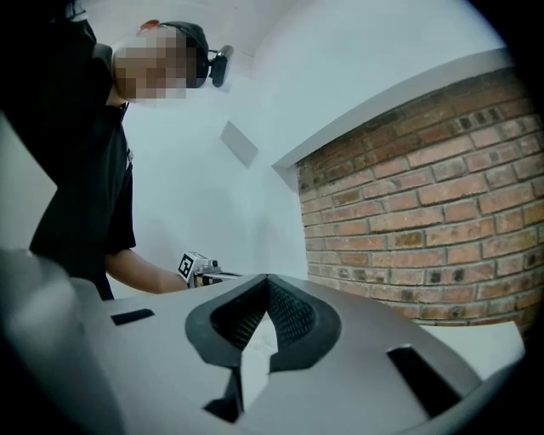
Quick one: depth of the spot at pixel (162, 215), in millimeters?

433 millimeters.

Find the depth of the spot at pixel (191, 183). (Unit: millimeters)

521 millimeters.

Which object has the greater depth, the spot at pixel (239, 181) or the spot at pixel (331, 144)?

The spot at pixel (239, 181).

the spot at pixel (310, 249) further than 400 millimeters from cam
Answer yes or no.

Yes.

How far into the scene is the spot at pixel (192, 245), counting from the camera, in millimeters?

479 millimeters.

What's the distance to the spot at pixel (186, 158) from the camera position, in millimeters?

521 millimeters.

